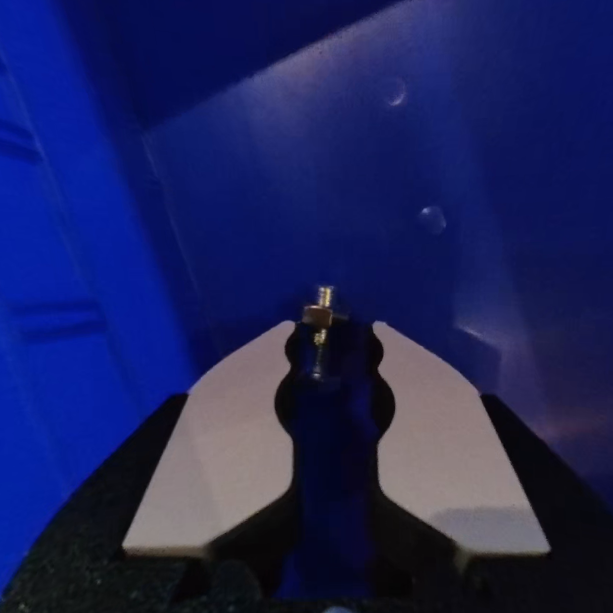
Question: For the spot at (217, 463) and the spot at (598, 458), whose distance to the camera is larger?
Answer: Farther: the spot at (598, 458)

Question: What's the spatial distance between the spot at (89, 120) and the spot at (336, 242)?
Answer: Estimated: 91 millimetres.

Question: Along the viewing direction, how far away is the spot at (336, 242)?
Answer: Roughly 150 millimetres.

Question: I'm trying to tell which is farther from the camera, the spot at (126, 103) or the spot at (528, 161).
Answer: I think the spot at (126, 103).

